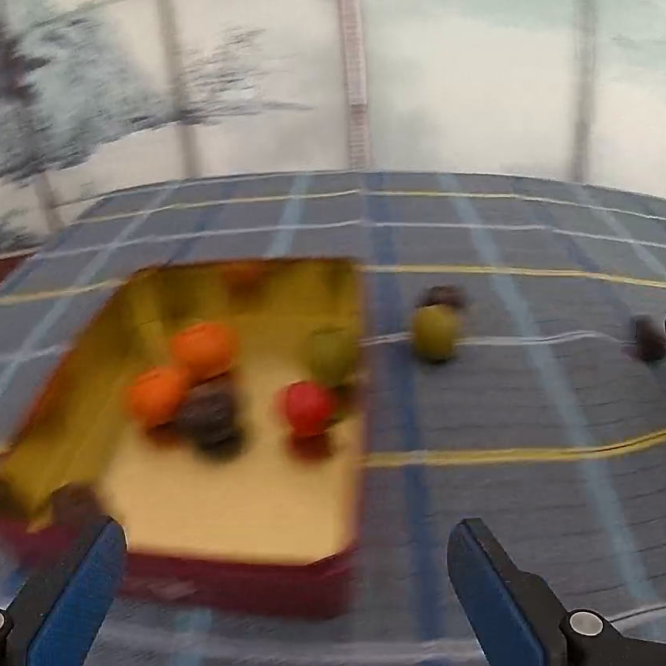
The width of the red fruit at [306, 406] is 2.8 cm.
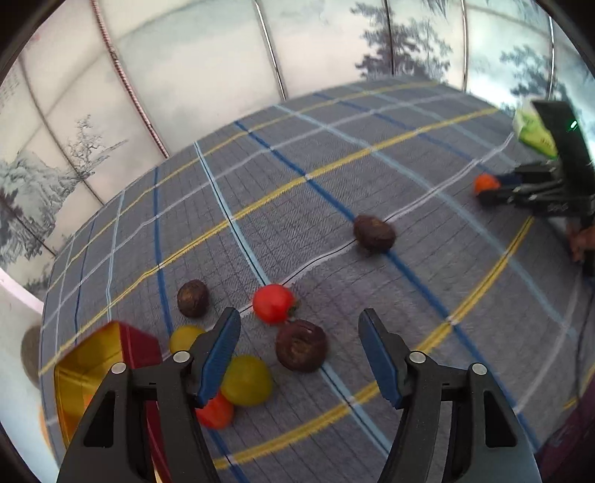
The width of the dark brown wrinkled fruit at [300, 344] is 3.5 cm.
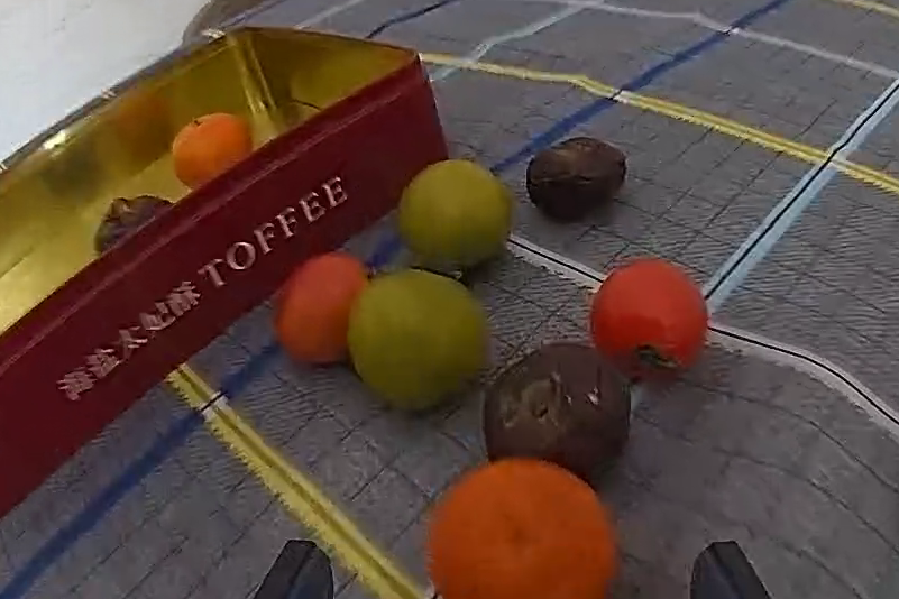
The width of the big dark fruit at [572, 177] is 3.5 cm.
